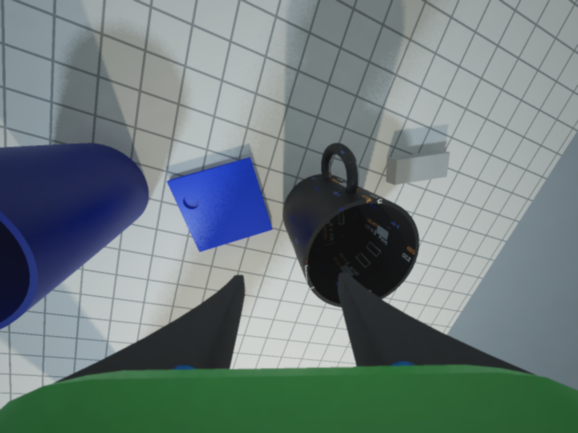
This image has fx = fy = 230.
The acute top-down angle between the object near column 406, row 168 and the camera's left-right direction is 6 degrees.
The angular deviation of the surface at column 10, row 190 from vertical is 0 degrees.
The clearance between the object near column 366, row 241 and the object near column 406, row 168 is 4.1 cm.
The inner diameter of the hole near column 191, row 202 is 1.6 cm.
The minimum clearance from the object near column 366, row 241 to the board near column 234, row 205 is 1.5 cm.
